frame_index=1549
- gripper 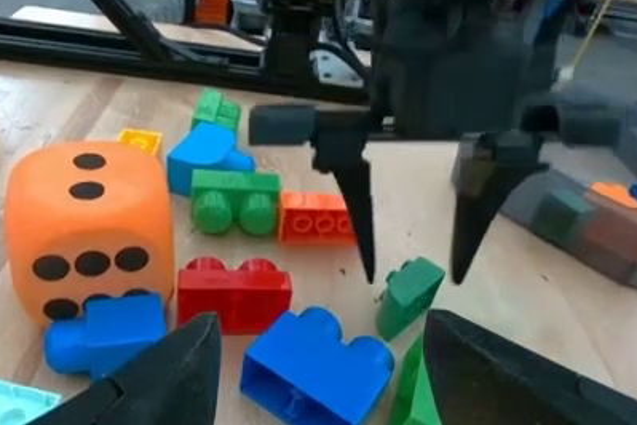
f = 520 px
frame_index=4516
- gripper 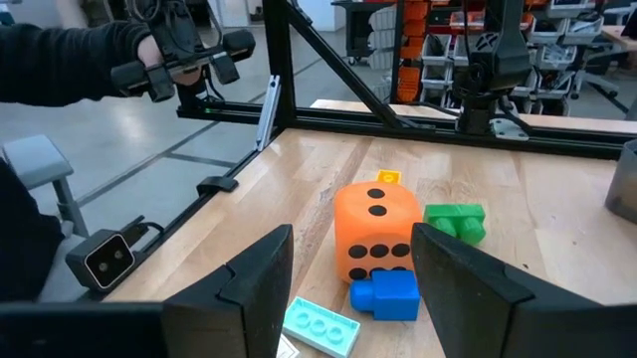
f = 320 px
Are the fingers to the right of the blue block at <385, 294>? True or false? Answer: False
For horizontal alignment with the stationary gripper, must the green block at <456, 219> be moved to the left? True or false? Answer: True
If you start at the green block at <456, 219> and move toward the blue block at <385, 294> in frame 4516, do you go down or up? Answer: down
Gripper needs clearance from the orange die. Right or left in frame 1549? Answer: right
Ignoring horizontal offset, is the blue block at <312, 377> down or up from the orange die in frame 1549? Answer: down
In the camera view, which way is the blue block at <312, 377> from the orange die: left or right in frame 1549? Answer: right
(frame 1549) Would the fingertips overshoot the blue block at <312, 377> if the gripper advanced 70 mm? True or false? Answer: False
